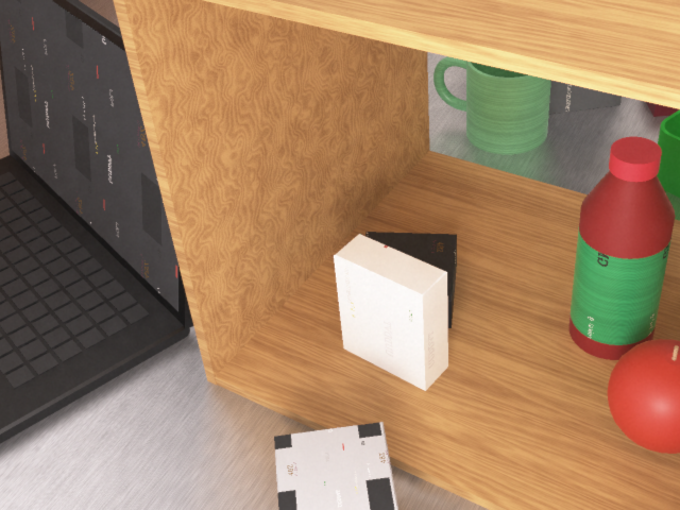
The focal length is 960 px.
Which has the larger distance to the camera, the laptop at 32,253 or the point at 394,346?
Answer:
The farther one is the laptop at 32,253.
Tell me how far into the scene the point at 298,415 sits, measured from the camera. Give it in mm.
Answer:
The point at 298,415 sits about 653 mm away.
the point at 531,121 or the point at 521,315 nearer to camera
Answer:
The point at 521,315, by the look of it.
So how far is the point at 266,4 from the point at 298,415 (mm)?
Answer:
I get 305 mm.
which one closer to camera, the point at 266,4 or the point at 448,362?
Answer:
The point at 266,4 is closest.
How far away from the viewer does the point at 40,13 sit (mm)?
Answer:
The camera is 767 mm from the point at 40,13.
